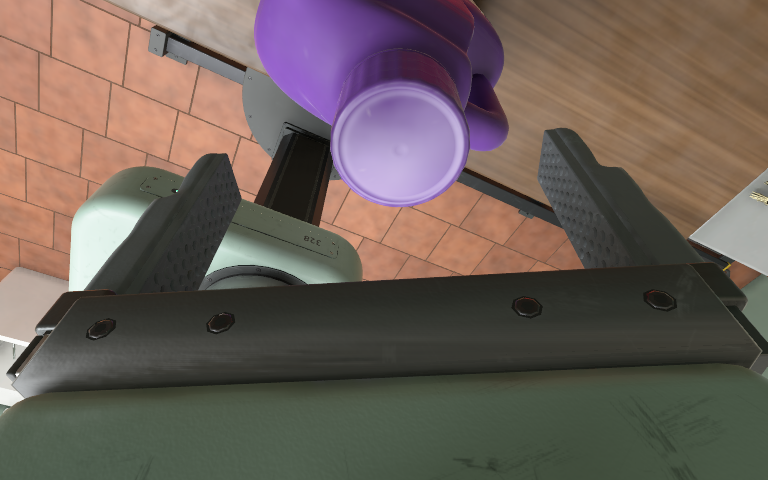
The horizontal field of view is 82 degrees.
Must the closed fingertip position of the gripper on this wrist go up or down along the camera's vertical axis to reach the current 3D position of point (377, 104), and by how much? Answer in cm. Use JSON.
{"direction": "up", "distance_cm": 2.4}

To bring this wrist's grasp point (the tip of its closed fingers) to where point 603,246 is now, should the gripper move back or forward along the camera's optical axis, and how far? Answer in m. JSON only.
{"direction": "back", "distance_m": 0.050}

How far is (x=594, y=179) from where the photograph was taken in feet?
0.403

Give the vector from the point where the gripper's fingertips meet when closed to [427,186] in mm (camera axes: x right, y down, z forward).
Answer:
(18, 4, 27)

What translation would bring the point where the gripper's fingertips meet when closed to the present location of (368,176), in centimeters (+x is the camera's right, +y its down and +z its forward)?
(-0.7, 0.0, 2.4)

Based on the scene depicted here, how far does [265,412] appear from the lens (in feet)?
0.194

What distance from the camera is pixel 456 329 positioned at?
0.069m

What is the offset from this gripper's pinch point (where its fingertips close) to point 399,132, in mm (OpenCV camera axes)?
(6, -15, 12)

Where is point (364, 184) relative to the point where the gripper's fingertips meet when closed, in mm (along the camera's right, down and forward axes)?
(-9, 3, 27)

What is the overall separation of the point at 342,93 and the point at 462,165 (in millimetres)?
59

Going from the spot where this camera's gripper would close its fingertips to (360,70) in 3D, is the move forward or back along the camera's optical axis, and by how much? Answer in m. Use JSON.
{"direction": "forward", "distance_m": 0.025}

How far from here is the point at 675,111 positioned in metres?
0.461

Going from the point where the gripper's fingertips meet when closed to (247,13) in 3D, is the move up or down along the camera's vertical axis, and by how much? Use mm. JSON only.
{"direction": "up", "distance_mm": 182}

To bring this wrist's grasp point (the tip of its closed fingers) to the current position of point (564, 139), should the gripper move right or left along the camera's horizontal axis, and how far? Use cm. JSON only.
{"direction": "right", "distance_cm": 5.8}

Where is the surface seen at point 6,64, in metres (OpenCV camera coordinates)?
(-1.122, -0.522, 1.319)

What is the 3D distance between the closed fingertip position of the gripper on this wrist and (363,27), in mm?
83

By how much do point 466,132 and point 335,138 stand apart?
52mm

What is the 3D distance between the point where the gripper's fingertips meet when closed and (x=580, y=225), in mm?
70

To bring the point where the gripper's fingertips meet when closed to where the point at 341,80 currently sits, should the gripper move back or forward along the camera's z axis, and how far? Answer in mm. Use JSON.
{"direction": "forward", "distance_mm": 51}

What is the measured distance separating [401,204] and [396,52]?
0.211 ft
